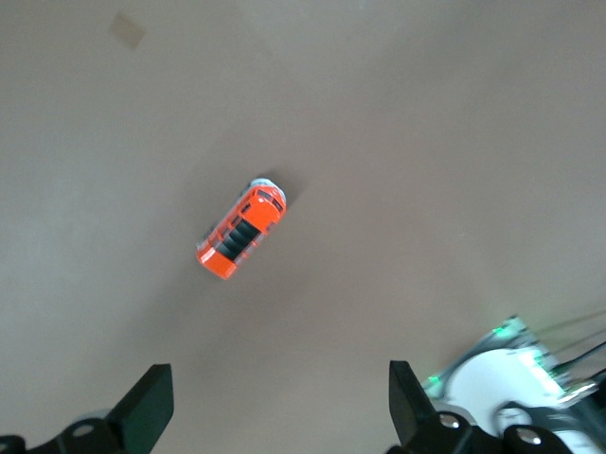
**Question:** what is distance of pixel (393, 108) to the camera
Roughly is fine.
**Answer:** About 17 inches.

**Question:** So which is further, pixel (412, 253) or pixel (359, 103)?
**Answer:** Pixel (412, 253), it's more distant.

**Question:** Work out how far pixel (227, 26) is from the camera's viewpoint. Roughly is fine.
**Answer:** Somewhere near 15 inches.

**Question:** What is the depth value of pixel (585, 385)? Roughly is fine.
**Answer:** It's roughly 23 inches from the lens.

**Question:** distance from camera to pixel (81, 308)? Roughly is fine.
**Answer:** I'd say 19 inches.

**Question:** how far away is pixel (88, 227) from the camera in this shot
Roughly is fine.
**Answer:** 17 inches or so.

